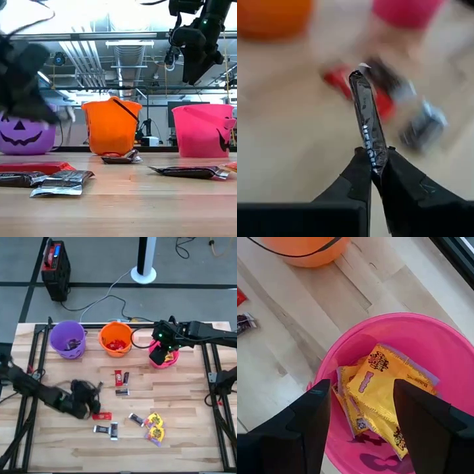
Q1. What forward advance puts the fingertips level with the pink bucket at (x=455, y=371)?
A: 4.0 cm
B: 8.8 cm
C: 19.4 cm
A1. B

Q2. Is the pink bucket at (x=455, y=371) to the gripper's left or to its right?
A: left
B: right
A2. B

